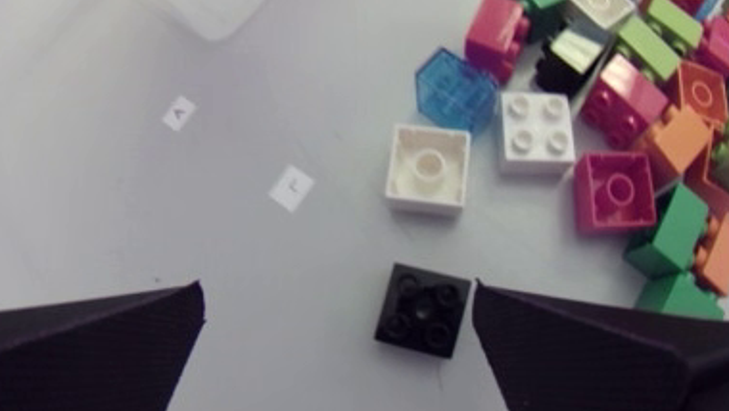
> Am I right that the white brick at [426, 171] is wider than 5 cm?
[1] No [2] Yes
1
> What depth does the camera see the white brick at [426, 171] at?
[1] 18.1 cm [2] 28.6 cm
1
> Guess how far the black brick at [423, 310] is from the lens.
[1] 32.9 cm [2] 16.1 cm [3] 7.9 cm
2
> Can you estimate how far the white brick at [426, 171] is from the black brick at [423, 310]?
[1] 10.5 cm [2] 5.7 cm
2
